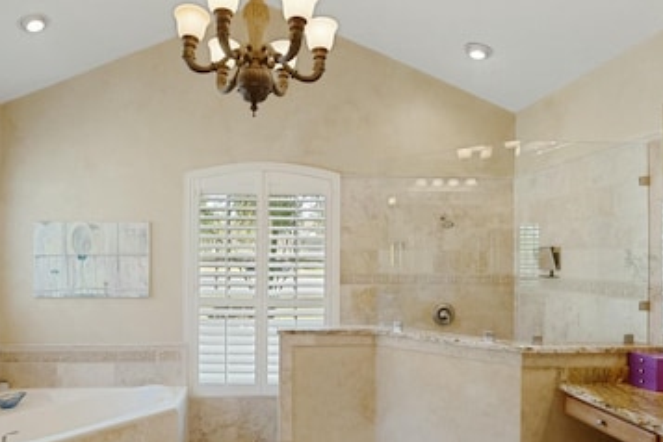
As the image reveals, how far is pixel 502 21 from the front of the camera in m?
3.40

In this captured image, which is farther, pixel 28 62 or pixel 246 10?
pixel 28 62

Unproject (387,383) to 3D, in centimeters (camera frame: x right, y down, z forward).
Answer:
(32, 97, 311)

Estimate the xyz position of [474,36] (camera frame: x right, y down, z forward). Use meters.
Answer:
(0.93, -1.22, 3.65)

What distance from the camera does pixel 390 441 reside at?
3.08 meters

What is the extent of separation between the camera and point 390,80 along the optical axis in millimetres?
4403

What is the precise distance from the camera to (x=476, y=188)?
3.77 meters

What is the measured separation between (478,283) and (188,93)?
2622 mm

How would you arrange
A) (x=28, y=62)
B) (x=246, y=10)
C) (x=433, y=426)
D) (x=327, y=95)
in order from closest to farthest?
(x=246, y=10), (x=433, y=426), (x=28, y=62), (x=327, y=95)

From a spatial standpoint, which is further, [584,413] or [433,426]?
[433,426]

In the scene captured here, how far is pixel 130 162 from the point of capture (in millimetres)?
4037

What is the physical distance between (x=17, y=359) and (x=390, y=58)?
3.83m

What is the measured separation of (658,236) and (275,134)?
264cm

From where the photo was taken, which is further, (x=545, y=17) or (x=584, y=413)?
(x=545, y=17)

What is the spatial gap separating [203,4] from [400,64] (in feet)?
5.46

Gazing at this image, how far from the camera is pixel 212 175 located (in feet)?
13.5

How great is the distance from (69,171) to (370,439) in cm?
299

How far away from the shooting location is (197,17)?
2089mm

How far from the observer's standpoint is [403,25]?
3.78 meters

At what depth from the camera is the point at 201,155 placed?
411cm

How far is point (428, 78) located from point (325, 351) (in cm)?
251

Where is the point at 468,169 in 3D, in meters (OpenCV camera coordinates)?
(0.95, -0.35, 3.83)

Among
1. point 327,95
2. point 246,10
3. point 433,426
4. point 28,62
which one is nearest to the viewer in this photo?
point 246,10
